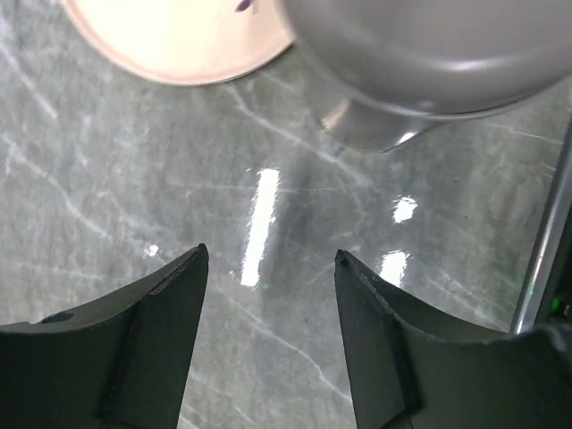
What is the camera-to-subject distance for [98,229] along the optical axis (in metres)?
0.27

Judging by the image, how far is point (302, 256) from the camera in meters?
0.26

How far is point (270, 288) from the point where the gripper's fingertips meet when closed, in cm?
11.9

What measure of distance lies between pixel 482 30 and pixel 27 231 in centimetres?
33.0

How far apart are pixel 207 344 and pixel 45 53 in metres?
0.26

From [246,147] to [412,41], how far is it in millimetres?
180

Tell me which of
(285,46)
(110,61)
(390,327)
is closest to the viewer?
(390,327)

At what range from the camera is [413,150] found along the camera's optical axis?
9.53 inches

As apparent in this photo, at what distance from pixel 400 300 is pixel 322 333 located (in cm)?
18.2

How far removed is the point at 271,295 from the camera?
263mm

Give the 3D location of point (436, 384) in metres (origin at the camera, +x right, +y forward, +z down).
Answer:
(0.024, 0.055, 0.026)

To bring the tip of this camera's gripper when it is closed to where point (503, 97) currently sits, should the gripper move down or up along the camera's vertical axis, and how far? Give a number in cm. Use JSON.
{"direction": "up", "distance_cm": 4.9}

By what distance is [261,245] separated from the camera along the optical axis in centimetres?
26.0

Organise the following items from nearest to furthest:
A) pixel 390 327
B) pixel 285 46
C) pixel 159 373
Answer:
pixel 390 327
pixel 159 373
pixel 285 46

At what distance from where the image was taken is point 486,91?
0.293 feet

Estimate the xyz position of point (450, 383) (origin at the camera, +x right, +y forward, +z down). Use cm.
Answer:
(2.5, 5.3, 2.6)

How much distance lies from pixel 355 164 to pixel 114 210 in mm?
187

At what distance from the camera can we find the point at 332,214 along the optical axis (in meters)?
0.25

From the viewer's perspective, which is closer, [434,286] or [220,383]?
[434,286]

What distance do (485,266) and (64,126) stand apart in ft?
1.09

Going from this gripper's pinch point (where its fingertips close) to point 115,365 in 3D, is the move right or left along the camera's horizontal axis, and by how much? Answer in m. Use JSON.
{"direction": "left", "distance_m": 0.029}

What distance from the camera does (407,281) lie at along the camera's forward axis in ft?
0.82

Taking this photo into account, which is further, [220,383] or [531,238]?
[220,383]

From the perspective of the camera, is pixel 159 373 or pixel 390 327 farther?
pixel 159 373

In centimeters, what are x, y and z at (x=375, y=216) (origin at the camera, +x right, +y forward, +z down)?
(6.5, 24.9, 0.0)

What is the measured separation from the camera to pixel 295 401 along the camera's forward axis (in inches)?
10.55

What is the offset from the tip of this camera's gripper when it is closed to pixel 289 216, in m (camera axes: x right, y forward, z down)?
(0.009, 0.107, -0.018)
